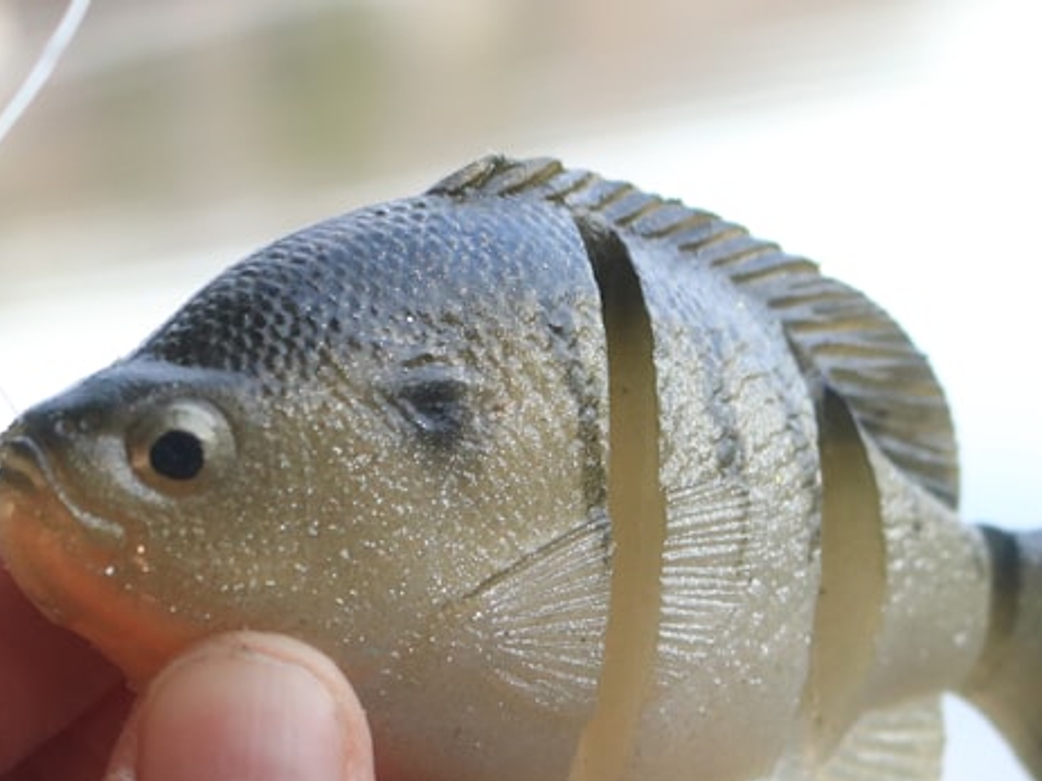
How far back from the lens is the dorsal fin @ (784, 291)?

181 mm

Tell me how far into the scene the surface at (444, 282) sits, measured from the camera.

159 mm

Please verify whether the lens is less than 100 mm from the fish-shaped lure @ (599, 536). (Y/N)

N

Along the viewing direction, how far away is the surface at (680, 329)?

167 mm

